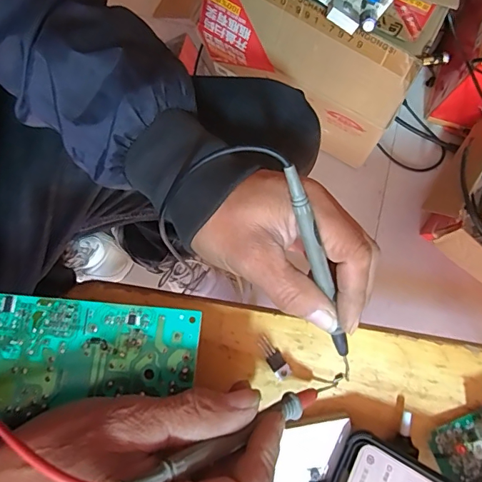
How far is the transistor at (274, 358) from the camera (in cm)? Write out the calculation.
Opposite edges: (262, 337), (287, 378)
Physical size ~ 3.1 cm
Apparent size = sqrt((287 - 262)**2 + (378 - 337)**2) = 48 px
Focal length ~ 430 px
Depth = focal length * physical size / apparent size = 430 * 3.1 / 48 = 27.8 cm
